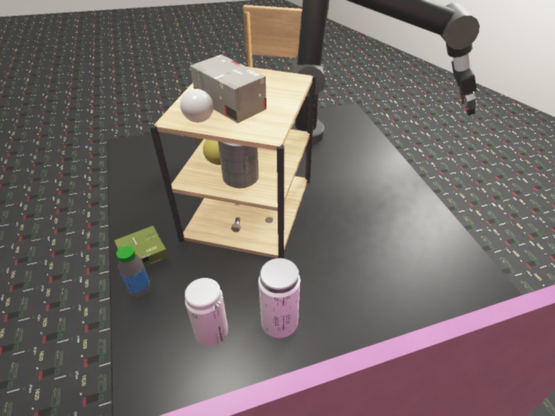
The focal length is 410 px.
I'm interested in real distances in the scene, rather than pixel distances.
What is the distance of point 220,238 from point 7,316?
1431 millimetres

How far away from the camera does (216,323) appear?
706 millimetres

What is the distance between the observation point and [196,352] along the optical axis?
74.3cm

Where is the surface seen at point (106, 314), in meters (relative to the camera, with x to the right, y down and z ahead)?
(-0.736, 0.463, 1.844)

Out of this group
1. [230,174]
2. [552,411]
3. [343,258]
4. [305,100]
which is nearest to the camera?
[230,174]

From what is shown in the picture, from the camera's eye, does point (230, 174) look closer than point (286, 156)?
Yes

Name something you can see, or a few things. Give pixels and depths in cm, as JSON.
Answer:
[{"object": "box", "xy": [230, 87], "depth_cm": 70.0}, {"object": "can", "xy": [239, 164], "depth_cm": 78.5}, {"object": "jar", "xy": [206, 311], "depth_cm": 67.3}]

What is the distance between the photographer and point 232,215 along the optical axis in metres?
0.980

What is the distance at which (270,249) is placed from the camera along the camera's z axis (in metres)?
0.900

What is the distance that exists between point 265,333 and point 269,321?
56 mm

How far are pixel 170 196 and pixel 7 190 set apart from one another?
2.077 meters

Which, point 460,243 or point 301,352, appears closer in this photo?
point 301,352

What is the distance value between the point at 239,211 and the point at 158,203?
0.201 metres

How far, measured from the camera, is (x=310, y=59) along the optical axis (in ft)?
3.435

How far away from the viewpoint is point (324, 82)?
42.38 inches

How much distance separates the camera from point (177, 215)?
2.891 ft

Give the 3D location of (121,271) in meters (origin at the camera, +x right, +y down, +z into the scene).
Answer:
(-0.285, 0.117, 0.779)

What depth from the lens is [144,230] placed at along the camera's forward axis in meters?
0.919
